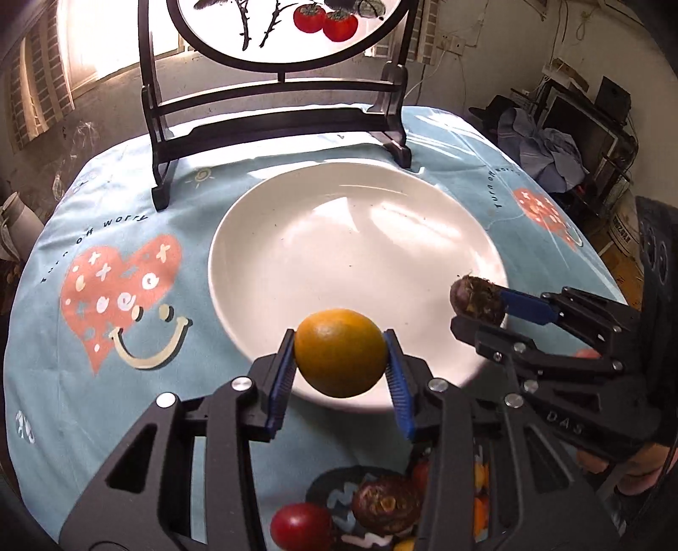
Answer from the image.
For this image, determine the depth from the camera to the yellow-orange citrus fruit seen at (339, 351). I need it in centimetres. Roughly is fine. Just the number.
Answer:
10
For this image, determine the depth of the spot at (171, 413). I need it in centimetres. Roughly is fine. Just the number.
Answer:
6
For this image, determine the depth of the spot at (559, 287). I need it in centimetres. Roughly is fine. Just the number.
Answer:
23
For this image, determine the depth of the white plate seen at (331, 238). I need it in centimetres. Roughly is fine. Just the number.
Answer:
25
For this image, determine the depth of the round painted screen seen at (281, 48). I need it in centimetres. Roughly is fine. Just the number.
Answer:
23
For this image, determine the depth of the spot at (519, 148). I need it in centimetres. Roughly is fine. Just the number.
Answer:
78
